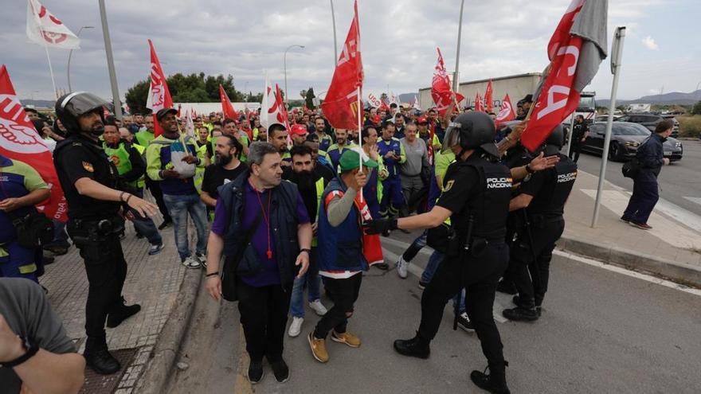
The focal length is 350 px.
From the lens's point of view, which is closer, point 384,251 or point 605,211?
point 384,251

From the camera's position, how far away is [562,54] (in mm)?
3730

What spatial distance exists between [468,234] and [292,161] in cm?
193

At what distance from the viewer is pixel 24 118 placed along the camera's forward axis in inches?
127

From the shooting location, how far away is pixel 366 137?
5133 mm

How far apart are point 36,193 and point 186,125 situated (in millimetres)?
3313

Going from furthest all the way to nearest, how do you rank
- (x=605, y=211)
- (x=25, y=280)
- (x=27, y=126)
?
(x=605, y=211) → (x=27, y=126) → (x=25, y=280)

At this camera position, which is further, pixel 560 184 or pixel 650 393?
pixel 560 184

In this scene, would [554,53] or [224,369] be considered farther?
[554,53]

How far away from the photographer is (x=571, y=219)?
6586mm

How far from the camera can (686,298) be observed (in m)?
4.01

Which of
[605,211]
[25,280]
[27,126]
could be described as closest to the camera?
[25,280]

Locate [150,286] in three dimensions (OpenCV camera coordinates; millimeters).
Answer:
(-2458, 1095, 4285)

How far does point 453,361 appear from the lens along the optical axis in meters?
3.07

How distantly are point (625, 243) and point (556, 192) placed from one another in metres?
2.96

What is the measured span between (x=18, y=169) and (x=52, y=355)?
2.71 m

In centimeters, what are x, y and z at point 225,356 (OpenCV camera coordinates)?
(-116, 148, 322)

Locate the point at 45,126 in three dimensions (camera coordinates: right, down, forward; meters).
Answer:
(-5.43, -1.26, 6.21)

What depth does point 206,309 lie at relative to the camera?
160 inches

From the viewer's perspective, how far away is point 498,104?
2284 centimetres

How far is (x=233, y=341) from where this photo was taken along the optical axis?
3.45m

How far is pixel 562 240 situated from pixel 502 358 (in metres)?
3.64

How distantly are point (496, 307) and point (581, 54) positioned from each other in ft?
9.33
